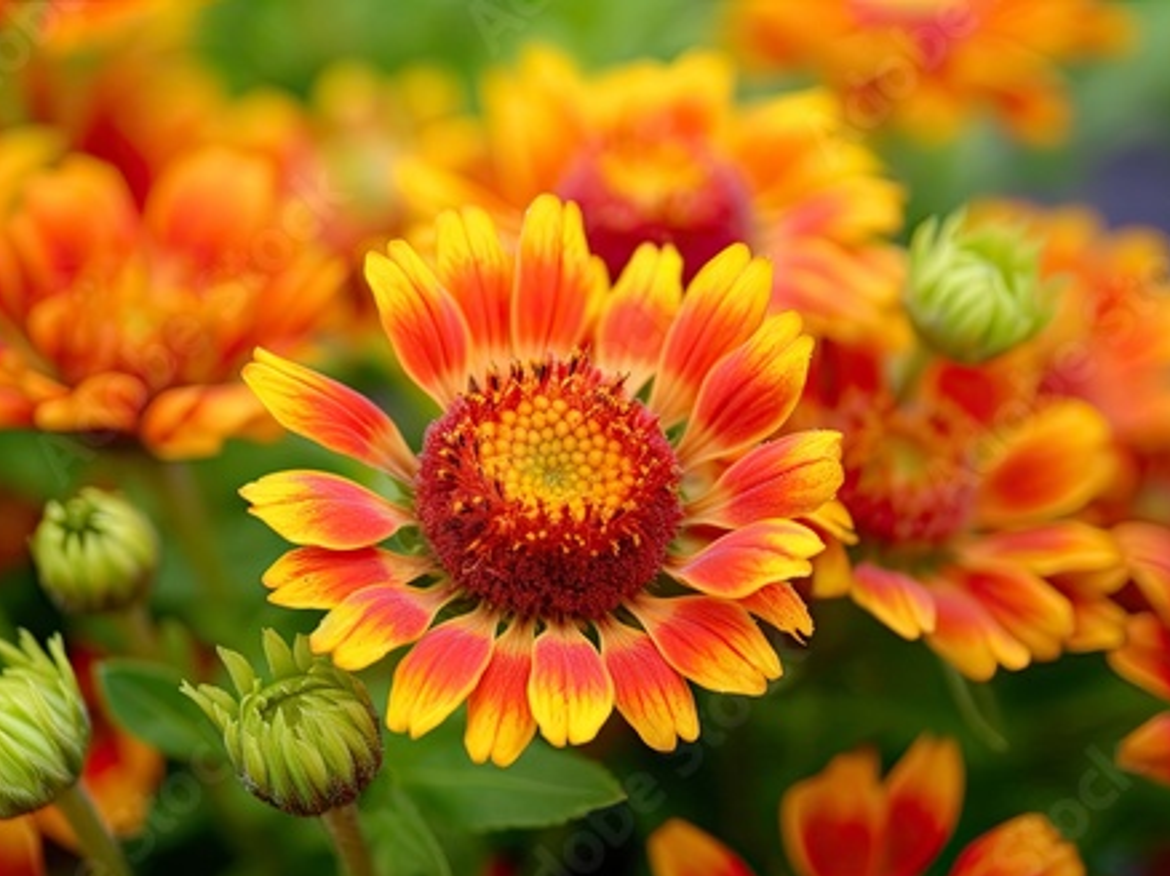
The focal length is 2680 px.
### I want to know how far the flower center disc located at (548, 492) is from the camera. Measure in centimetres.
About 32 centimetres from the camera.

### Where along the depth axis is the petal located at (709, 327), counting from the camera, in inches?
Somewhere near 12 inches.

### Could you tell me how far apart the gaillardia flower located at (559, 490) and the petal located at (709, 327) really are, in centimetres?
It comes to 3 centimetres.

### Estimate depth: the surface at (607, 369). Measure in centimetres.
It's about 33 centimetres away.

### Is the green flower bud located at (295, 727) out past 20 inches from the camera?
no

